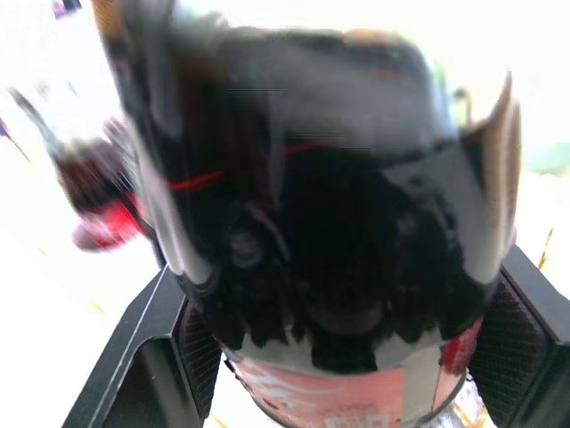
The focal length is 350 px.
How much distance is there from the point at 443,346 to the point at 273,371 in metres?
0.03

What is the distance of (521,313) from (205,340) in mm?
55

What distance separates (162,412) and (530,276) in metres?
0.07

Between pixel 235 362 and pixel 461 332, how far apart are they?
1.59 inches

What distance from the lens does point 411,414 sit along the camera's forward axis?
0.07 m

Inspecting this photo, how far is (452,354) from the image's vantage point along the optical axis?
6.1 cm

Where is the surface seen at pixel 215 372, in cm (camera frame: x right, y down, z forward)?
(-1.3, 3.2, 7.0)

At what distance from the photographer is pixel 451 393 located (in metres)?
0.07

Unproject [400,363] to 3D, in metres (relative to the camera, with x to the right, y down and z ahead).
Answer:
(0.019, 0.024, 0.056)

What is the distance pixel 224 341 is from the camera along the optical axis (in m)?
0.06

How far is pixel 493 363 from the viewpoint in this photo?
6.5 centimetres

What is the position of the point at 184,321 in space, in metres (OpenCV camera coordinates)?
(-0.017, 0.019, 0.060)

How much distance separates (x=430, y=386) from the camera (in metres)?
0.06

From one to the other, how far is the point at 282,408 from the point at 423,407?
27mm

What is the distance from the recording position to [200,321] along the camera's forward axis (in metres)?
0.06

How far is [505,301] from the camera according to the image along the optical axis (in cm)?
6.1

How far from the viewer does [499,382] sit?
6.3 cm
